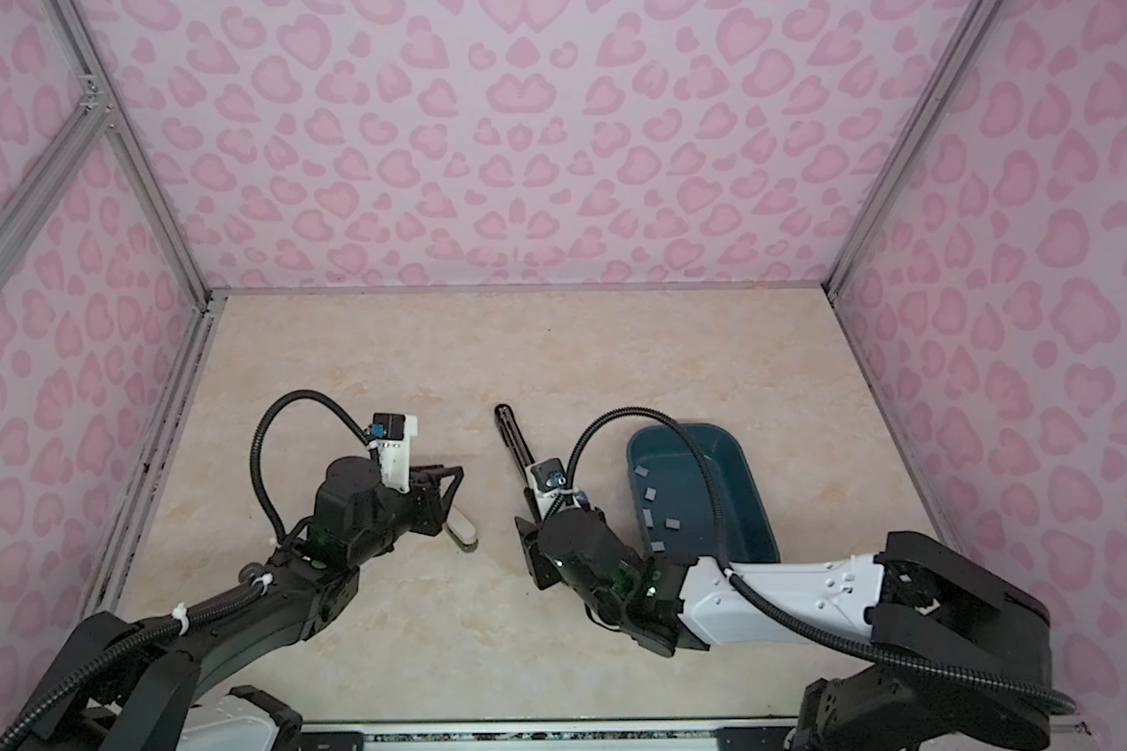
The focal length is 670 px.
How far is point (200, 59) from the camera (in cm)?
93.6
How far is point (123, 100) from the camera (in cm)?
97.6
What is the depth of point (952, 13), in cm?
88.9
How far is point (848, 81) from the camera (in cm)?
96.7
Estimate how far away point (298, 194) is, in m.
1.109
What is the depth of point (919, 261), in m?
1.048
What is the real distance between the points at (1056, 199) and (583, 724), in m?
0.848
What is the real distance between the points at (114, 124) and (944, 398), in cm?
129.2
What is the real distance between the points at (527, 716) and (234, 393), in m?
0.661
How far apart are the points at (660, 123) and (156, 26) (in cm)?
73.0
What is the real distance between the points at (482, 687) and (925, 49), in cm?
104.1
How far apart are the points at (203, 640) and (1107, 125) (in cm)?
103.7
